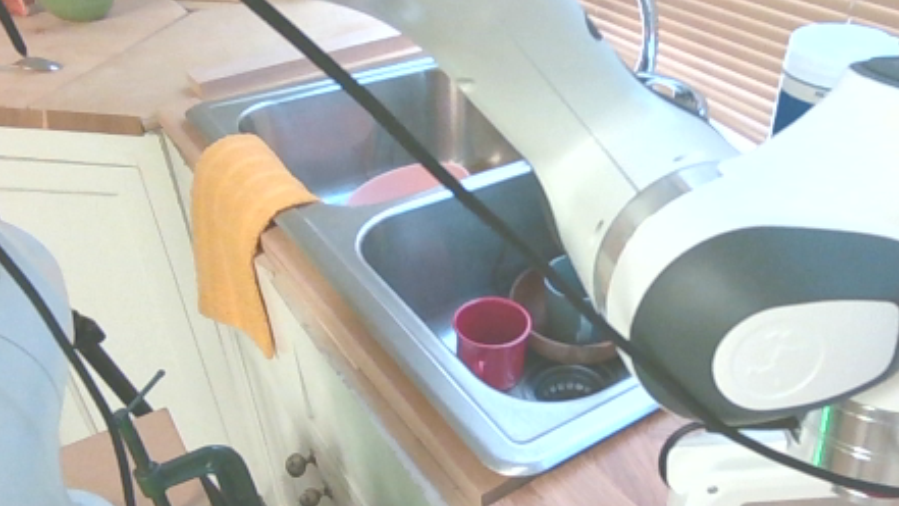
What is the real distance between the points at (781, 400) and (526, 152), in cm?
16.0
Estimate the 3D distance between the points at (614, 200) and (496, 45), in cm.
8.0
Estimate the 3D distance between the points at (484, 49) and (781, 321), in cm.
16.1
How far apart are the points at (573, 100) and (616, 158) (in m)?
0.032
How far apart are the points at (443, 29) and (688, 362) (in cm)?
16.0
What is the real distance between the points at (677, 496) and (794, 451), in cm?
6.2
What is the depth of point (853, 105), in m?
0.292
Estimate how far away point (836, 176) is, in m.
0.283
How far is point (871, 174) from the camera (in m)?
0.283
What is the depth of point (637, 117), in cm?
36.6
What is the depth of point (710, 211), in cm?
28.6
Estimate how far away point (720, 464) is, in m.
0.381
